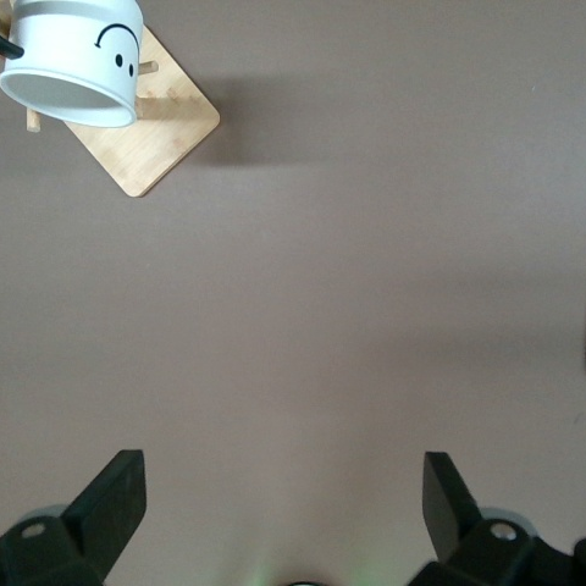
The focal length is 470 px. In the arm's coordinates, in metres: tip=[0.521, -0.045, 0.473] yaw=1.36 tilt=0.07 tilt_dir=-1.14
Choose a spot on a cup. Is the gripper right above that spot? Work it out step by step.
Cup: pixel (70, 51)
Spot straight below the gripper: (325, 298)
Gap right in the image ≈ -0.162 m
Gap up in the image ≈ 0.214 m
Image right, in the arm's axes = (cos(yaw), sin(yaw)) = (cos(1.36), sin(1.36)) = (0.209, 0.978)
Image up, in the arm's axes = (-sin(yaw), cos(yaw)) = (-0.978, 0.209)
Move = gap right · image right + gap up · image up = -0.162 · (0.209, 0.978) + 0.214 · (-0.978, 0.209) = (-0.243, -0.114) m
Goal = tip + move = (0.521, -0.045) + (-0.243, -0.114) = (0.278, -0.159) m
Distance to move = √((-0.243)² + (-0.114)²) = 0.268 m
Lined up (within 0.02 m)? 0.268 ≥ 0.02, so no
